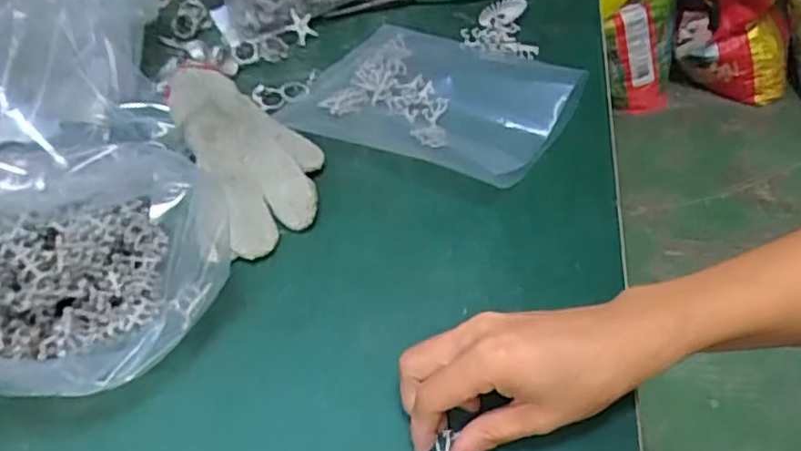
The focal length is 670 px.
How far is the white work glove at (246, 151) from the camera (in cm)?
47.9
